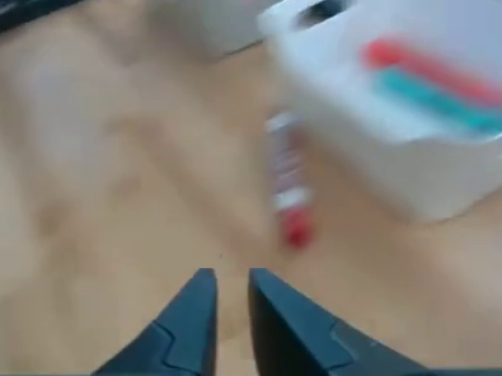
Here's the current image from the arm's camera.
fingertips to the red-capped marker located at (291, 192) along approach axis: 18.0 cm
the red-capped marker located at (291, 192) horizontal offset from tool tip: 5.3 cm to the right
